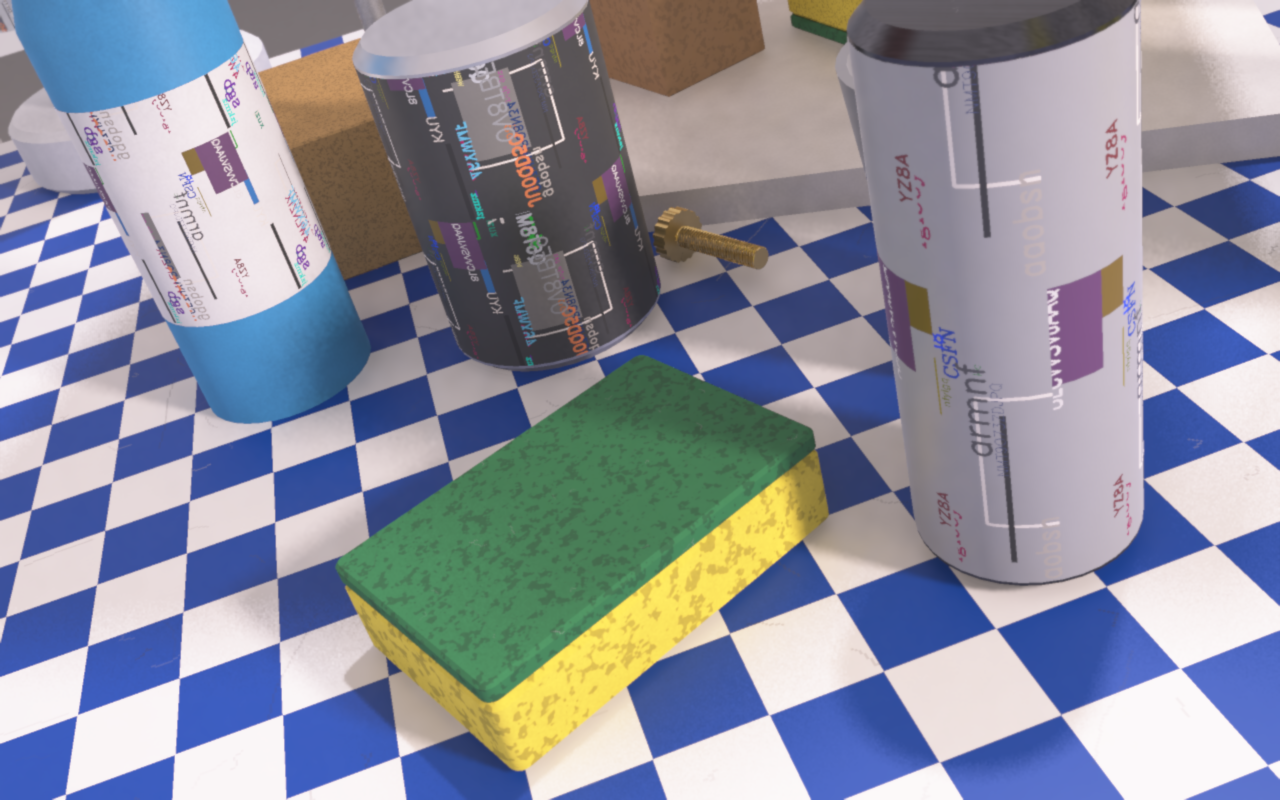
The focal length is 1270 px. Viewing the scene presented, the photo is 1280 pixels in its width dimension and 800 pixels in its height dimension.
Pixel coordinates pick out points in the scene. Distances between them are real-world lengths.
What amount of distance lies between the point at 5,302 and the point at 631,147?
0.29 meters

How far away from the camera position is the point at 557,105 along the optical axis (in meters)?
0.37

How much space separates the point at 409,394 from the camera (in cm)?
42.5

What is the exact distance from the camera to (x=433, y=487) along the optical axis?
37.9 centimetres

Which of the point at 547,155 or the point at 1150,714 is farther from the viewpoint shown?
the point at 547,155

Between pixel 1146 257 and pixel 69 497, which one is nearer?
pixel 1146 257

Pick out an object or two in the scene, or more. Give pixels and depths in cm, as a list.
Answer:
- sponge (584, 551): 29.3 cm

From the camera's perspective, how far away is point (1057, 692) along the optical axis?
0.877ft

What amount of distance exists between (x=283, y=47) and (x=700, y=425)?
12.880ft

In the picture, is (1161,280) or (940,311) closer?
(940,311)

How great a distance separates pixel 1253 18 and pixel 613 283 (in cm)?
27.0

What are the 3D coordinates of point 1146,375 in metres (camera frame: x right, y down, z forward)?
(0.138, -0.007, 0.345)

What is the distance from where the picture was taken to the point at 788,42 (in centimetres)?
56.5

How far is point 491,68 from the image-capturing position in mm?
356

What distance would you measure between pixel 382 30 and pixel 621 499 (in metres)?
0.17

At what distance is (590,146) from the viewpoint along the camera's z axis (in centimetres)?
38.3

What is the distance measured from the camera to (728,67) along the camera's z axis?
0.56 metres

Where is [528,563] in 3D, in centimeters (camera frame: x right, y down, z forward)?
(-2.6, 3.8, 29.4)
